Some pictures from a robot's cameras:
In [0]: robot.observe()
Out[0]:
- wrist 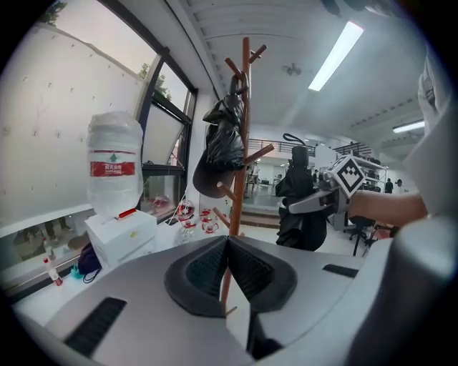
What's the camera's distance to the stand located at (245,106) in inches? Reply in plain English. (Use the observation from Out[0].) About 11.2 inches.
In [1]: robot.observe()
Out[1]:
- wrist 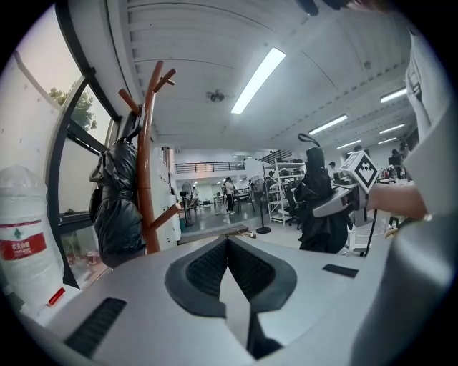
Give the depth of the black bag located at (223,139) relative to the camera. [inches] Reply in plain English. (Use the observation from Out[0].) Looks like 9.2 inches.
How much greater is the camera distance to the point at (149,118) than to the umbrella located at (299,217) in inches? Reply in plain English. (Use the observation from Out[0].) The point at (149,118) is 29.6 inches farther back.
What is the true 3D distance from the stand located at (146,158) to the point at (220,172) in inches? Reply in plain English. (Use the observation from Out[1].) ~161.3 inches
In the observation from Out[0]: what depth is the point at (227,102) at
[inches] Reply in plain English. Roughly 9.5 inches.
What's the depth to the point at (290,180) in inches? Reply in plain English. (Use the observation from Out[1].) 136.5 inches from the camera.
